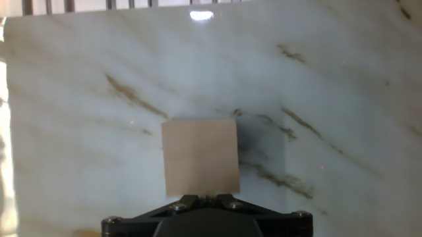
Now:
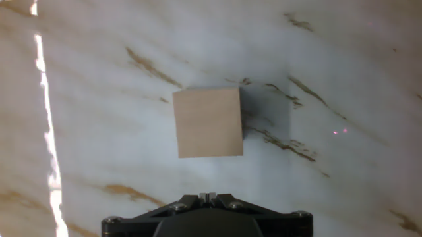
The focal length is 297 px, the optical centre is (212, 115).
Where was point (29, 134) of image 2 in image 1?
out of view
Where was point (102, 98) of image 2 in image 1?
[75, 130]
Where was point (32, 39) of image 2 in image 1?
out of view
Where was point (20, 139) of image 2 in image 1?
out of view
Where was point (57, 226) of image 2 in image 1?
out of view
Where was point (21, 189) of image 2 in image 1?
out of view
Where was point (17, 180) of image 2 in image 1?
out of view
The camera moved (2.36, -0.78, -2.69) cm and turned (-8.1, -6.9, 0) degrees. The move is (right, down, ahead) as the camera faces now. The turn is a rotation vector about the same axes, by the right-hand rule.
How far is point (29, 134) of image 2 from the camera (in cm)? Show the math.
In image 1: out of view, so can't triangulate
Depth by eye ≈ 33.5 cm
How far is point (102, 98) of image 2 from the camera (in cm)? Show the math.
In image 1: (75, 130)
Lens distortion: small
Without the rotation = (75, 130) rotated by (8.1, 6.9, 0) degrees = (116, 88)
Parallax in x = 116 - 102 = 14 px
Pixels from centre = 116 - 212 = -96 px
Depth = (focal length * move right - pixels from centre * move ahead) / parallax = (297 * 2.36 - (-96) * (-2.69)) / 14 = (700.92 - 258.24) / 14 = 442.68 / 14 = 31.6 cm
